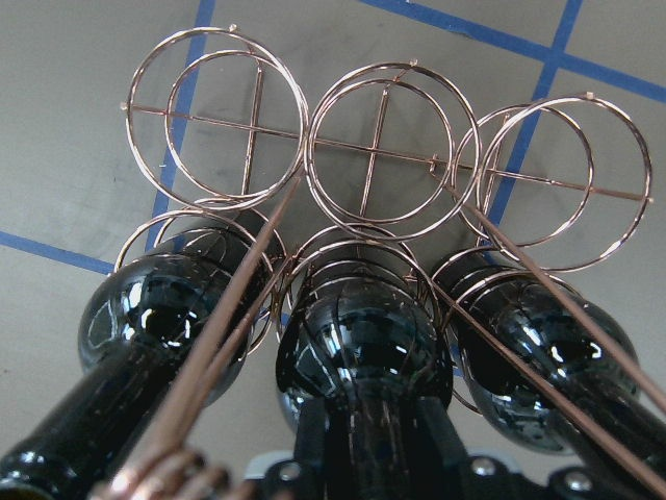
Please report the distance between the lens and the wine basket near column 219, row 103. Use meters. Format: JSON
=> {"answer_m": 0.339}
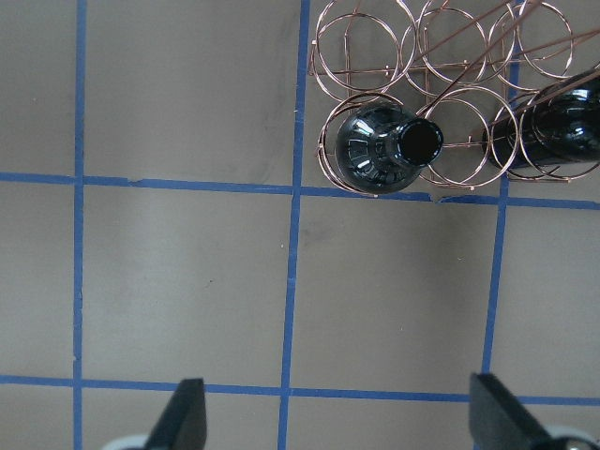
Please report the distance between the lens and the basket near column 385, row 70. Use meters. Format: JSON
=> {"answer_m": 0.478}
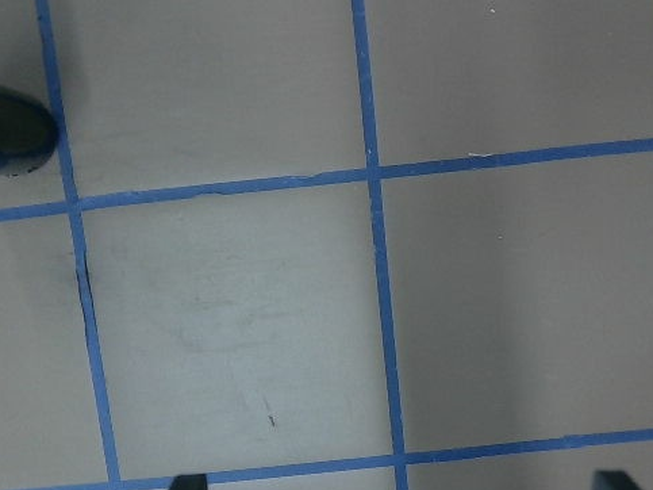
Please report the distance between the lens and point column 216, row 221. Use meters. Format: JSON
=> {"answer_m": 0.505}
